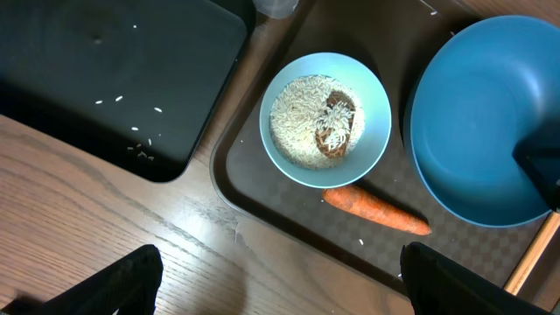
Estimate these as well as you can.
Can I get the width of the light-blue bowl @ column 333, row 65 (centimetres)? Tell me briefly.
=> Width-wise, the light-blue bowl @ column 333, row 65 comes in at 12.0 cm.
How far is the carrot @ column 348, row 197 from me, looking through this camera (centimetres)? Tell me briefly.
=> The z-distance from the camera to the carrot @ column 348, row 197 is 28.0 cm.
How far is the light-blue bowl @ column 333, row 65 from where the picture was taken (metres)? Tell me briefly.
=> The distance from the camera to the light-blue bowl @ column 333, row 65 is 0.267 m.
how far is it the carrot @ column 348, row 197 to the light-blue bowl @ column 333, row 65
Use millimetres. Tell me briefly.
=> The carrot @ column 348, row 197 and the light-blue bowl @ column 333, row 65 are 128 mm apart.
